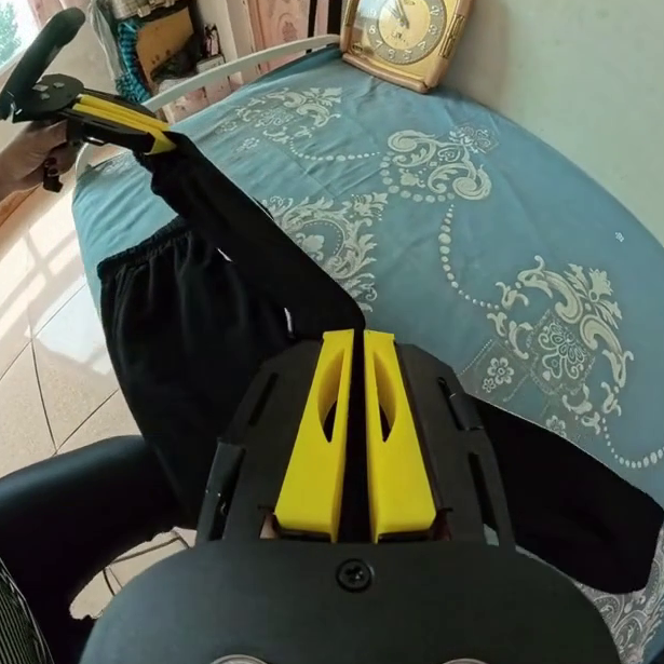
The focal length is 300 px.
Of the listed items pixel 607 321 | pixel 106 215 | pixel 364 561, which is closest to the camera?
pixel 364 561

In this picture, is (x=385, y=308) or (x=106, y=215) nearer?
(x=385, y=308)

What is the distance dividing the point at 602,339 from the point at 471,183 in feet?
1.16

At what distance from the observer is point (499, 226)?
1.441ft

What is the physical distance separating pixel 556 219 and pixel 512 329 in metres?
0.27

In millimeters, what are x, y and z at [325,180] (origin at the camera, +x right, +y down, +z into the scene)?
(-15, -267, 501)

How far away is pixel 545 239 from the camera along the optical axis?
0.42 m

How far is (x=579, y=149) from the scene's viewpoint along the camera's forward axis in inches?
18.81

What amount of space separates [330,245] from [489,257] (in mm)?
244

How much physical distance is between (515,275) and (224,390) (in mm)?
437

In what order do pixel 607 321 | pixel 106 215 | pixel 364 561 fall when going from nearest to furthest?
1. pixel 364 561
2. pixel 607 321
3. pixel 106 215

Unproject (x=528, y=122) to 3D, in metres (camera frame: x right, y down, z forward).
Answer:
(0.473, -0.524, 0.543)

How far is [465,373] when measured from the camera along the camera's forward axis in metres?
0.35

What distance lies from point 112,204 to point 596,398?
3.104 feet

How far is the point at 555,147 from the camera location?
0.53 metres

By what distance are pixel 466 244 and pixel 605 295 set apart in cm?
26.2

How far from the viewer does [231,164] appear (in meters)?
0.55

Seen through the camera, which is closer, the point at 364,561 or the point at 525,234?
the point at 364,561

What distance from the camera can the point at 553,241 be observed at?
421mm

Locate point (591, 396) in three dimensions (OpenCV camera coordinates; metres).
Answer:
(0.361, 0.089, 0.320)

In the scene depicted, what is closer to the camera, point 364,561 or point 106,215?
point 364,561

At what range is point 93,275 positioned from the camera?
46.3 centimetres

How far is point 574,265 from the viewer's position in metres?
0.40
